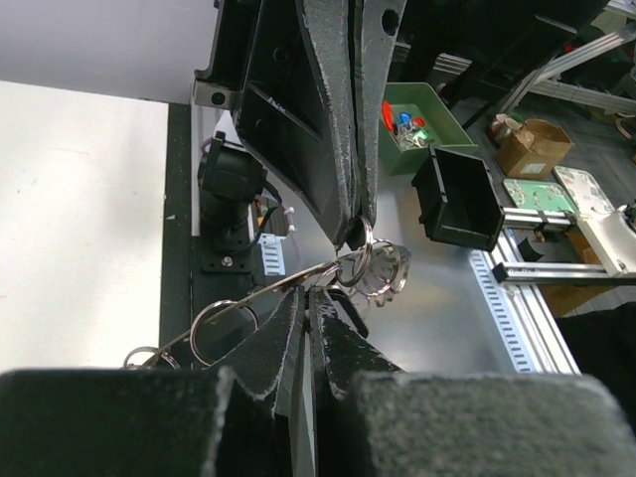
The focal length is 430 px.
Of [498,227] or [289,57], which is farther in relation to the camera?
[498,227]

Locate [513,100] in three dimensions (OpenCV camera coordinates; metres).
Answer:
(1.195, -0.843, 2.647)

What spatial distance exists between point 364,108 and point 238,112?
0.200 ft

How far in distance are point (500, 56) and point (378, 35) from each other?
1.813 meters

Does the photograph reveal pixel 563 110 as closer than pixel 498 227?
No

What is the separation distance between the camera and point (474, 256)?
0.752m

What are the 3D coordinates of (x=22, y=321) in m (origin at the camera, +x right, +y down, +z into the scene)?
(-0.322, 0.090, 0.461)

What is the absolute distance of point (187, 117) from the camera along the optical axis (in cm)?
73.3

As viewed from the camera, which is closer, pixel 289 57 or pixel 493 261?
pixel 289 57

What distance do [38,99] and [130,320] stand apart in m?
0.403

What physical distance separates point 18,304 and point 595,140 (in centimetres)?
371.8

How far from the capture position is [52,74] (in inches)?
28.08

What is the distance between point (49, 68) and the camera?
704 mm

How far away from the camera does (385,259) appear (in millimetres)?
145

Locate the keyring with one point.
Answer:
(372, 266)

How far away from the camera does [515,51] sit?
1.658 meters

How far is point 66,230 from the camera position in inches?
21.33

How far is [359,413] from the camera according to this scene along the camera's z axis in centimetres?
3.5
